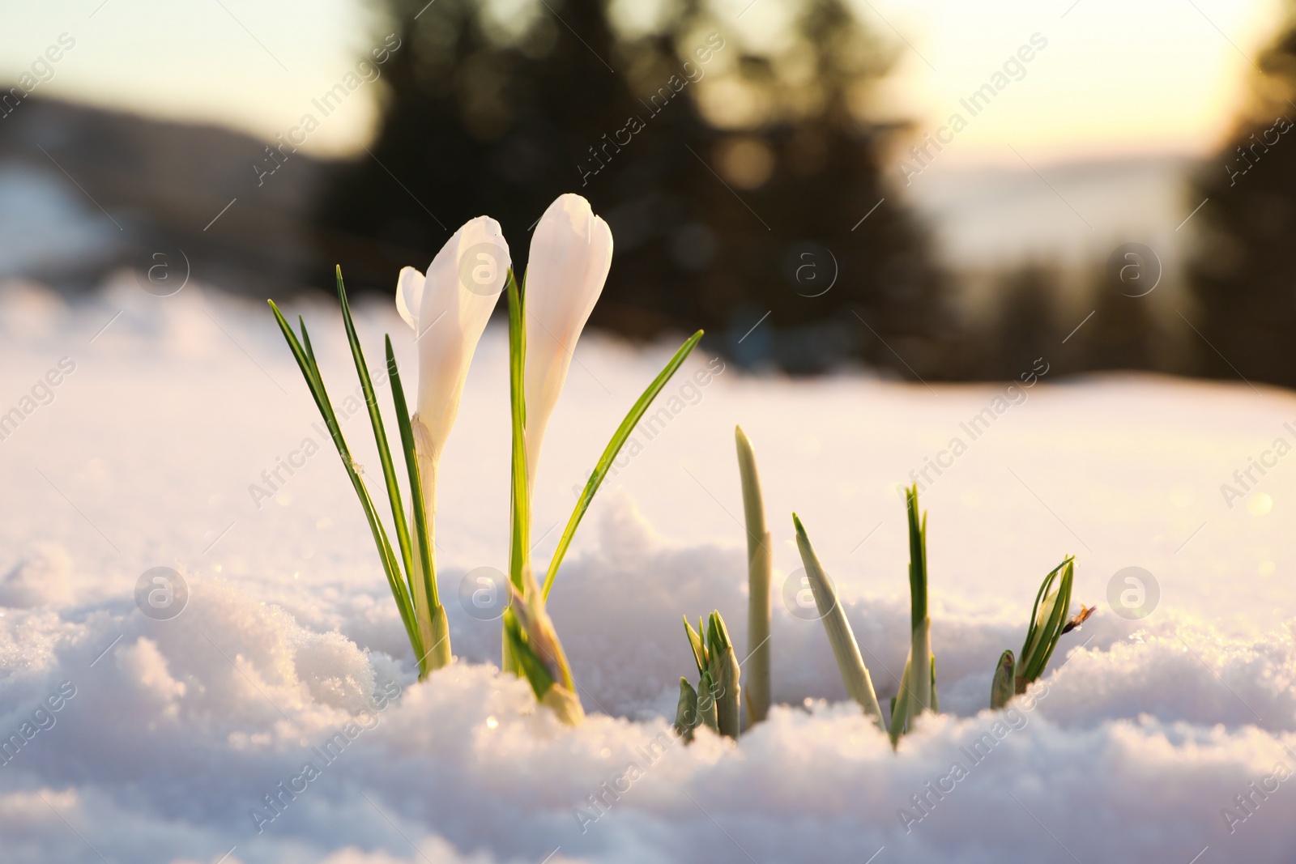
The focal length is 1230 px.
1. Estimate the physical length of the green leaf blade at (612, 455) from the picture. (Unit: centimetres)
Approx. 6.3 cm
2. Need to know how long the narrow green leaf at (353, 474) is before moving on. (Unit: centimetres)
Approx. 8.0 cm
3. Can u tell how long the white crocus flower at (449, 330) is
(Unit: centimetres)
Approx. 6.0 cm
